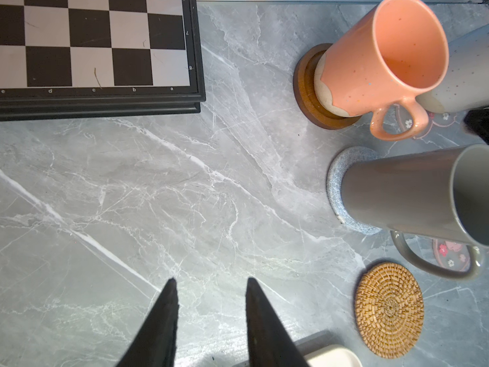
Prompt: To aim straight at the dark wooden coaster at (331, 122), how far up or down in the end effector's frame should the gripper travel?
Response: Looks like 0.004m up.

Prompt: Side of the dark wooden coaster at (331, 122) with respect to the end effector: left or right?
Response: Easy: right.

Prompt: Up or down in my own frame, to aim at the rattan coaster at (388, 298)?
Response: In the picture, down.

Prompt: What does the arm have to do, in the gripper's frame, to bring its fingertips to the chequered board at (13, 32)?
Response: Roughly 0.172m left, 0.097m up and 0.165m forward.

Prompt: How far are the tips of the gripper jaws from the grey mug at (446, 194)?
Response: It's 0.207m.

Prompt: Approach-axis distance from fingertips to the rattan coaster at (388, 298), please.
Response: Roughly 0.120m.

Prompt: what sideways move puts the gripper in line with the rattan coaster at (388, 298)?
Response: 0.230m right or so.

